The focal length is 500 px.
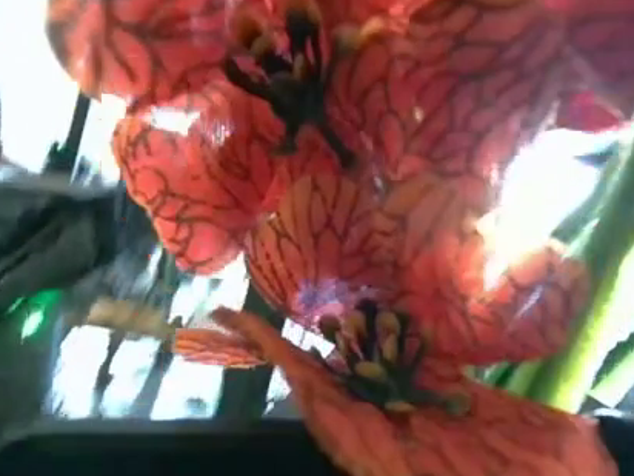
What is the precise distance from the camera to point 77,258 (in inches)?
11.91

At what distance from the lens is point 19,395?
0.289 m

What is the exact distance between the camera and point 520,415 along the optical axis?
0.057 meters

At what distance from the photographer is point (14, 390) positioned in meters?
0.288

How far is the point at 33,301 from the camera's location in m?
0.294
